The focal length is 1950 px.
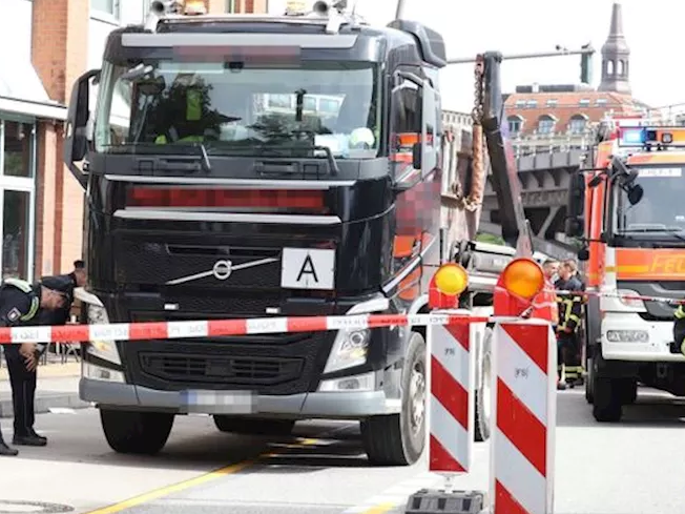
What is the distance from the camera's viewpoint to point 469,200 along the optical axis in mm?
19090

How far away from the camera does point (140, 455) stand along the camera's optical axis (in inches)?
598

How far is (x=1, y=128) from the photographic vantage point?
2755 cm

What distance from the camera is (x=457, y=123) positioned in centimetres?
1861

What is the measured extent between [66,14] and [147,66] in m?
14.8

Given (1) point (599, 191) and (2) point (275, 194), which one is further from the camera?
(1) point (599, 191)

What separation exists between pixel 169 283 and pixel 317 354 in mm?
1177

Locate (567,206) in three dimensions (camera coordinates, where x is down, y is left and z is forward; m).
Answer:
(-0.53, -2.35, 20.59)

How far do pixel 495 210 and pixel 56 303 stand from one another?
25.4ft

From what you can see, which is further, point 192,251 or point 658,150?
point 658,150

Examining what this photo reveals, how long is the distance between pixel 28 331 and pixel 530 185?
13577 millimetres

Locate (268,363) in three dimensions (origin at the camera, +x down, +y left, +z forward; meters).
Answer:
(0.76, 0.53, 13.89)

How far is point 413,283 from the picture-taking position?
1493cm

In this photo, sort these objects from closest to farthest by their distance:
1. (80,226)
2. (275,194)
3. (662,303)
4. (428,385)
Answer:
(428,385)
(275,194)
(662,303)
(80,226)

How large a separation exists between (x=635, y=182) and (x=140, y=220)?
709 centimetres

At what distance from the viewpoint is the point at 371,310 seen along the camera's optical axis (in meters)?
14.0

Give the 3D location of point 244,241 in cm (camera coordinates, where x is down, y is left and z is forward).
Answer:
(-11, 69, 1379)

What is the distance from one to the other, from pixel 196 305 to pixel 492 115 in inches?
241

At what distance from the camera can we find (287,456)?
1527 centimetres

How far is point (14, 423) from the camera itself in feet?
52.2

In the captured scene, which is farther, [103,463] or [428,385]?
[103,463]

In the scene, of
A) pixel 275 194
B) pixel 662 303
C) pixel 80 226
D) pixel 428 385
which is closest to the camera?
pixel 428 385

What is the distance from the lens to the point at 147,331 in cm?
1306
